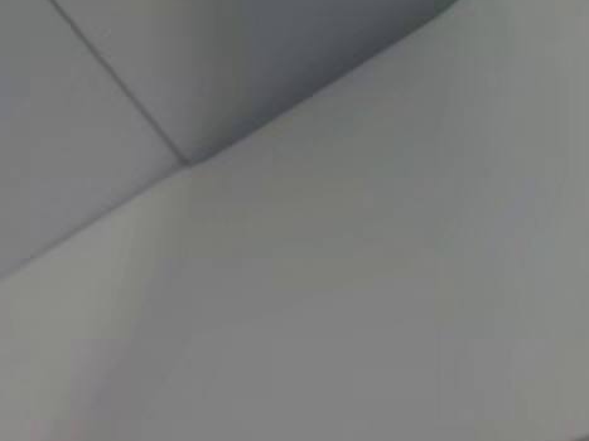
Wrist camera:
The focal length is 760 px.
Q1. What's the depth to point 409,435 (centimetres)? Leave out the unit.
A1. 37

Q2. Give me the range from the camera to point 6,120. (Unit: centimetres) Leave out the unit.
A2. 91

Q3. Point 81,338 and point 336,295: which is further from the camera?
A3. point 81,338

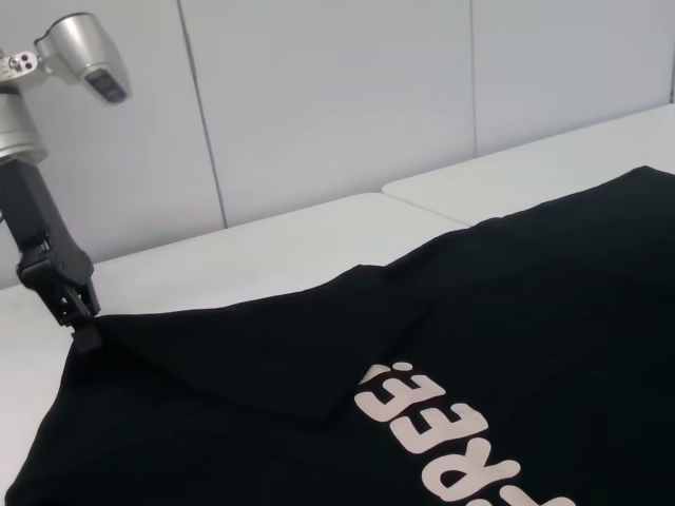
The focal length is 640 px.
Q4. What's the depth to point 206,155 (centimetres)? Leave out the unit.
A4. 75

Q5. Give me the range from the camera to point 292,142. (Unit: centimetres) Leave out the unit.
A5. 80

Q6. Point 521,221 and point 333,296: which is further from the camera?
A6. point 521,221

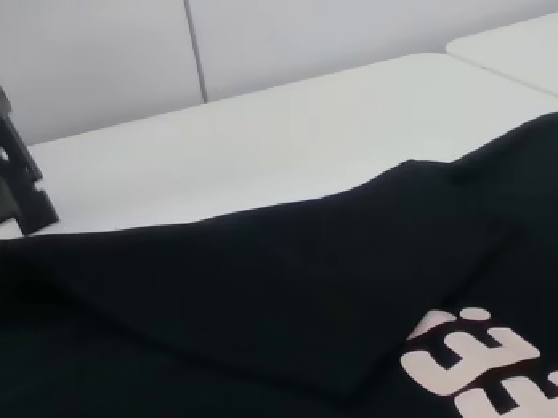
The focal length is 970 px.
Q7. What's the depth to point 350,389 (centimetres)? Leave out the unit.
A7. 39

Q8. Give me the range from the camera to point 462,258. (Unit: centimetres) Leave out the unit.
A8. 47

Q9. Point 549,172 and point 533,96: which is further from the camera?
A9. point 533,96

